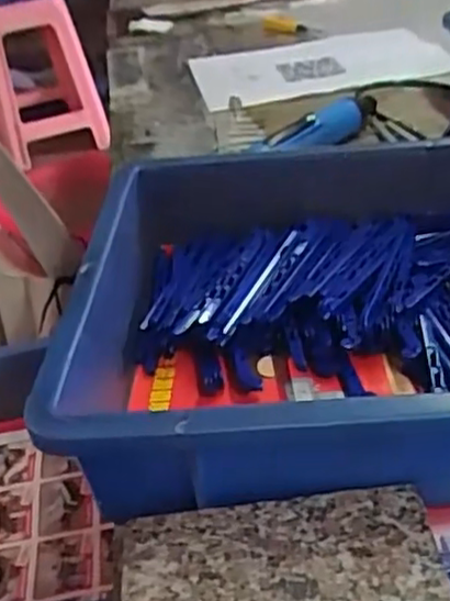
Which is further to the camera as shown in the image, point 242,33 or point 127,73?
point 242,33

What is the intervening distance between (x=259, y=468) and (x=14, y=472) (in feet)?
1.236

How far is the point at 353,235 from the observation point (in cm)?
51.9

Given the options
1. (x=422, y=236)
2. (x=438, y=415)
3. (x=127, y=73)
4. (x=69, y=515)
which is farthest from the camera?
(x=127, y=73)

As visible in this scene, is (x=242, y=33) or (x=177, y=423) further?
(x=242, y=33)

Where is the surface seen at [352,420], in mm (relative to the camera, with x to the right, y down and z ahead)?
(52, 48, 295)

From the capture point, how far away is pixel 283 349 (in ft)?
1.473

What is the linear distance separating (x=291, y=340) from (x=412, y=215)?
15.9cm

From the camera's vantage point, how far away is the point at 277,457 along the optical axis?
311mm

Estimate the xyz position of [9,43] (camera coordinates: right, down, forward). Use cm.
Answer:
(-67.9, -79.9, 255.8)

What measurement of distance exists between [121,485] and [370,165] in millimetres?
300

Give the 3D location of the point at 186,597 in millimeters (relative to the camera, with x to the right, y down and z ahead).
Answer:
(-16, 120, 289)

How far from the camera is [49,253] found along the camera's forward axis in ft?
3.415

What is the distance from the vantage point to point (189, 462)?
1.027 feet

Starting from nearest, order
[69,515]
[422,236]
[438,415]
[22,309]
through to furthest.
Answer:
[438,415] → [422,236] → [69,515] → [22,309]

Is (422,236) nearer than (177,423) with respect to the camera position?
No

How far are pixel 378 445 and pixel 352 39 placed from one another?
897 mm

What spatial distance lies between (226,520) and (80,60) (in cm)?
243.8

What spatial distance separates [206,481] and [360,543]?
0.073 metres

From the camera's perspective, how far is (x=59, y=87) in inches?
110.13

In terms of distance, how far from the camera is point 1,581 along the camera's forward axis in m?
0.540

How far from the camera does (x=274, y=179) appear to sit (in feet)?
1.765

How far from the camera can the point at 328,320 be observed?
1.432 feet
